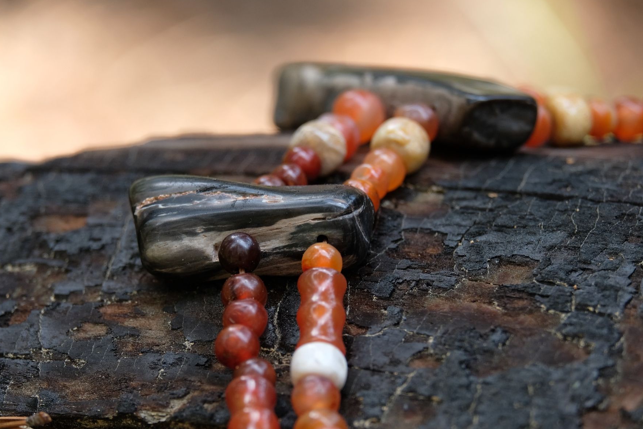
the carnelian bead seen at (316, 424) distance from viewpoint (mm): 114
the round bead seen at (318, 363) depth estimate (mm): 120
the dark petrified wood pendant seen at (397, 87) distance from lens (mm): 175
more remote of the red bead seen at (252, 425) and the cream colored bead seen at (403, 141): cream colored bead
